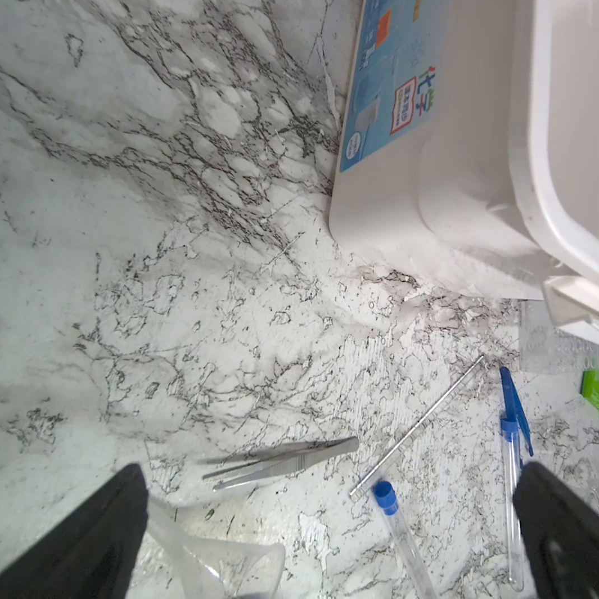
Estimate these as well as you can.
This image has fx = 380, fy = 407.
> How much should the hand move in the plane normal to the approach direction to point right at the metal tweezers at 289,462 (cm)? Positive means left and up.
(2.5, -13.7)
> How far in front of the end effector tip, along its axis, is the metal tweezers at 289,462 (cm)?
11.4
